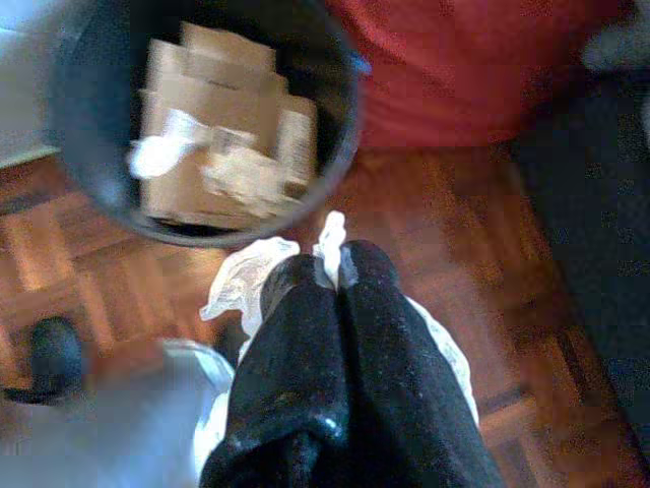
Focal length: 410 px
Tell me the distance from the camera to pixel <437, 293>. Tell me briefly.
Answer: Roughly 28.6 inches.
Camera-to-pixel <243, 73> range? Tell me briefly.
Answer: Somewhere near 20.9 inches.
How far is pixel <92, 285> from me, looking through this camera? Tell me briefly.
Answer: Maybe 25.8 inches.
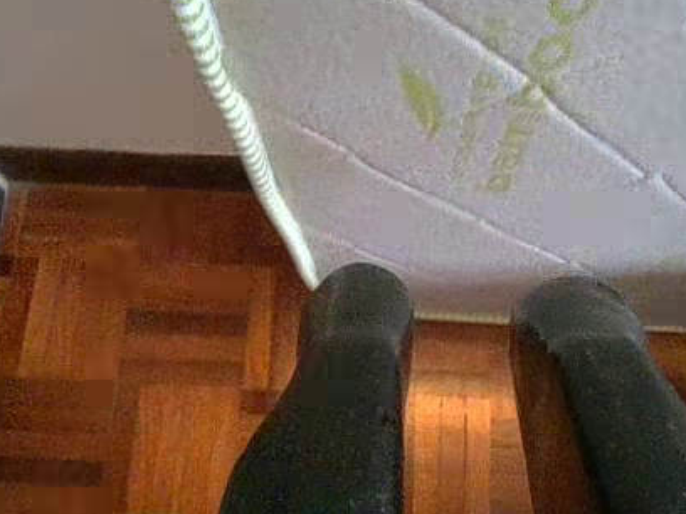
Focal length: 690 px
Tell me the distance from the camera to pixel <221, 281>. Tell me briefly.
Answer: Roughly 29.3 inches.
Camera-to-pixel <582, 146> range? Tell me briefly.
Answer: Somewhere near 12.2 inches.
How far is pixel <394, 353> from me, looking through this camera? Tell me briefly.
Answer: Maybe 3.1 inches.
